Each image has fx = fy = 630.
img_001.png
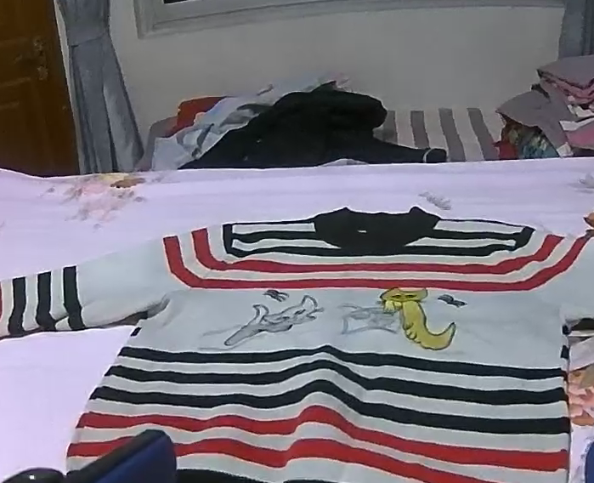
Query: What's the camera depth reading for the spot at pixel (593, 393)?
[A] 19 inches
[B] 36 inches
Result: [A]
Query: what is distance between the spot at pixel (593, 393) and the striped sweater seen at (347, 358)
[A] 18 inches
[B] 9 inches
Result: [B]
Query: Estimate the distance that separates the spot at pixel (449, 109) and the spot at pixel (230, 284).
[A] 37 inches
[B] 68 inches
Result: [B]
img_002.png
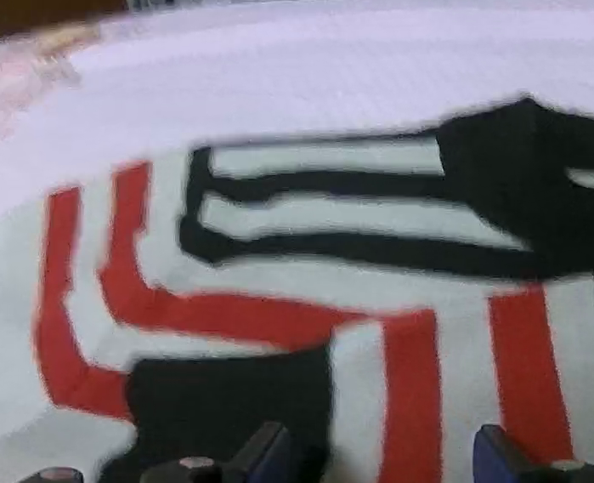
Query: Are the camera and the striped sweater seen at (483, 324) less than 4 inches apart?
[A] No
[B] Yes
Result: [A]
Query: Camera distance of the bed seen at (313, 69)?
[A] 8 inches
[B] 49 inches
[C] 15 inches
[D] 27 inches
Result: [C]
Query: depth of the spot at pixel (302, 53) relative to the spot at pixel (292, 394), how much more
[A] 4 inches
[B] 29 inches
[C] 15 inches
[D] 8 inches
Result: [D]
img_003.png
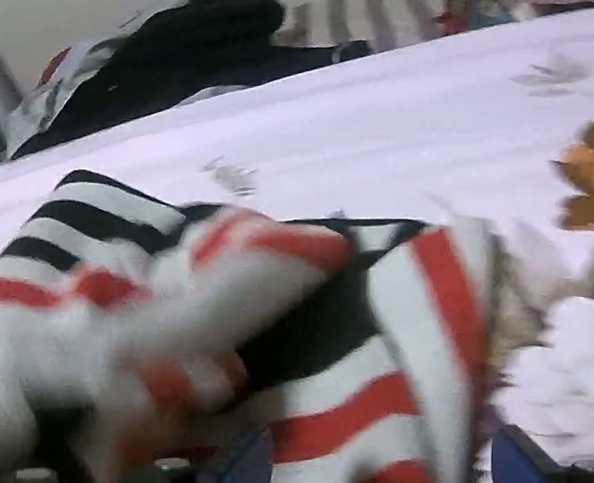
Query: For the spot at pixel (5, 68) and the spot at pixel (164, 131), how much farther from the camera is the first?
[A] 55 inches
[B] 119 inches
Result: [A]
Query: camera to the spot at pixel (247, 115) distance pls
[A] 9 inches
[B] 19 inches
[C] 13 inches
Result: [B]
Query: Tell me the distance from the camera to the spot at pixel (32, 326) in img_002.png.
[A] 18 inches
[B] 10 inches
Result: [B]
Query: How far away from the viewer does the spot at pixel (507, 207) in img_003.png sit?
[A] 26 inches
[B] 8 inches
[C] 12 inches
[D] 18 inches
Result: [C]
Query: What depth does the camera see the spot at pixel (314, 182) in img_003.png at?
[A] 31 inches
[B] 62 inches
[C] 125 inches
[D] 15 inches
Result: [D]
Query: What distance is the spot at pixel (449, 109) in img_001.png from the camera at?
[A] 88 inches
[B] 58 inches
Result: [A]
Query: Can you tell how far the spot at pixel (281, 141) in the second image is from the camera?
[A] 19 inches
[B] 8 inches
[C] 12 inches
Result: [C]
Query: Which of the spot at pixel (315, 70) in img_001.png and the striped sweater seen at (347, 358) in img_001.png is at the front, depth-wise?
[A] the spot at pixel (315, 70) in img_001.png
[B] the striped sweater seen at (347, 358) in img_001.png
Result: [B]
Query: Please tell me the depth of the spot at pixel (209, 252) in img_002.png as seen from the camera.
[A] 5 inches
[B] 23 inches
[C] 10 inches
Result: [C]
